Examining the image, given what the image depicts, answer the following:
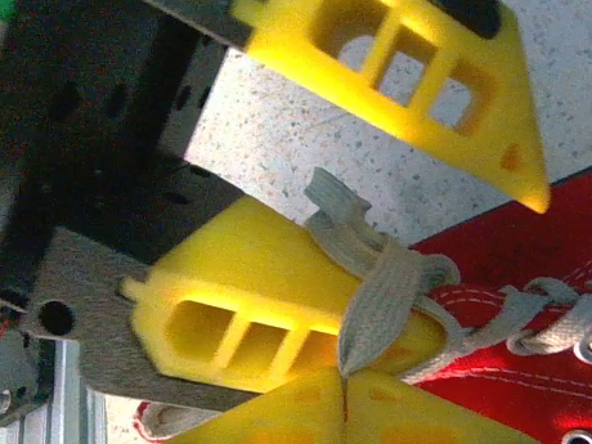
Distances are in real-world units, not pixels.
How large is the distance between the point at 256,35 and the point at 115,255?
41mm

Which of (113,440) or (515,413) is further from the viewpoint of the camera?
(113,440)

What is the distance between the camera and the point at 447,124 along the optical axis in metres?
0.20

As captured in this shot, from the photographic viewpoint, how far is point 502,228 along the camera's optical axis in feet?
0.47

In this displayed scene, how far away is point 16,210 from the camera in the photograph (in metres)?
0.08

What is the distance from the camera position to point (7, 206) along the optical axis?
0.08 meters

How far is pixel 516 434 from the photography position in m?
0.07

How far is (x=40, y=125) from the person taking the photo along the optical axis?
0.08m

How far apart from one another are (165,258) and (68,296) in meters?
0.02

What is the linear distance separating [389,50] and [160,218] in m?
0.05

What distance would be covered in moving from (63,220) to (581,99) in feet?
0.55

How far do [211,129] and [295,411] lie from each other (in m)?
0.25

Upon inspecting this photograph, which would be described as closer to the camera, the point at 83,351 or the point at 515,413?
the point at 83,351

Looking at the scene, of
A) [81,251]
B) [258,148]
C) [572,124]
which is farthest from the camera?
[258,148]

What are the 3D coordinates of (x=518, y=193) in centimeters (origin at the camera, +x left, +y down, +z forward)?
(-4.0, -0.5, 8.7)

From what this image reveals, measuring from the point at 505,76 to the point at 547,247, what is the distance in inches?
2.86

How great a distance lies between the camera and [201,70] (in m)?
0.11

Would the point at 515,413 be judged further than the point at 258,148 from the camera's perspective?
No

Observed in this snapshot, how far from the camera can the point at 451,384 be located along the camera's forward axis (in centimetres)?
12.3

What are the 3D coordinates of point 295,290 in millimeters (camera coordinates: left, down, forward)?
(0, 13, 94)

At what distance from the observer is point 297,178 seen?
0.24 metres

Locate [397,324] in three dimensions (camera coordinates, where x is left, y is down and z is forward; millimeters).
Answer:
(-19, 19, 93)

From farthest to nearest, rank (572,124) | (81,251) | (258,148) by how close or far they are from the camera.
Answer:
(258,148) > (572,124) > (81,251)
